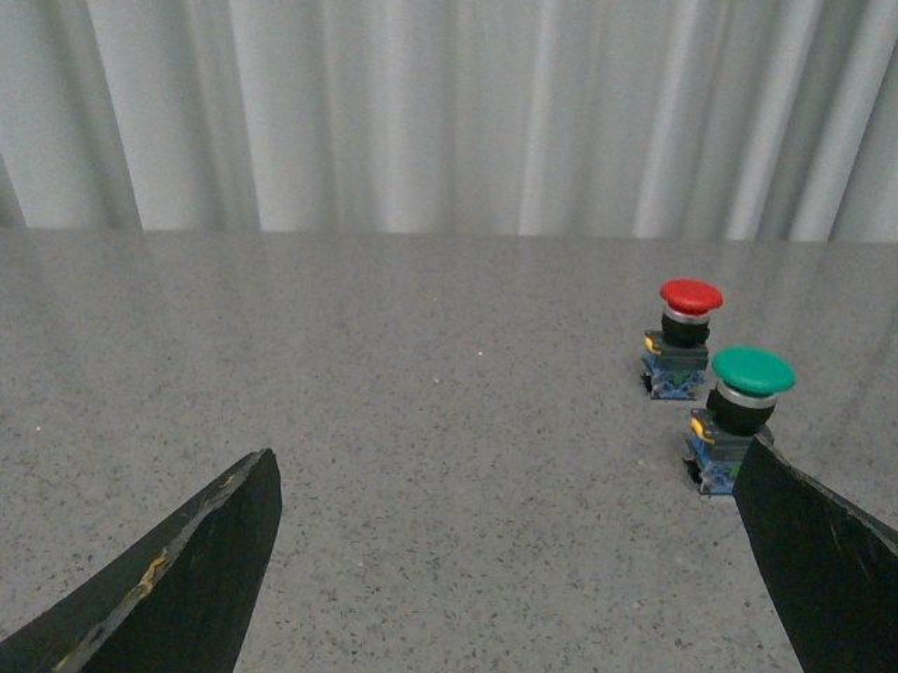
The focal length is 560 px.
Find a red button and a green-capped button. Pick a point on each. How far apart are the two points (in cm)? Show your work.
Red button: pixel (693, 297), depth: about 35.0 cm
Green-capped button: pixel (755, 372), depth: about 27.6 cm
Offset in the image plane: about 4.3 cm
Depth offset = 35.0 - 27.6 = 7.4 cm
Straight-line distance = sqrt(offset in the image plane^2 + depth offset^2) = sqrt(4.3^2 + 7.4^2) = 8.6 cm
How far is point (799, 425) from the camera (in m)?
0.359
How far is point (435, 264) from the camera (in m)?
0.596
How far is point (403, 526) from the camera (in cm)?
28.3
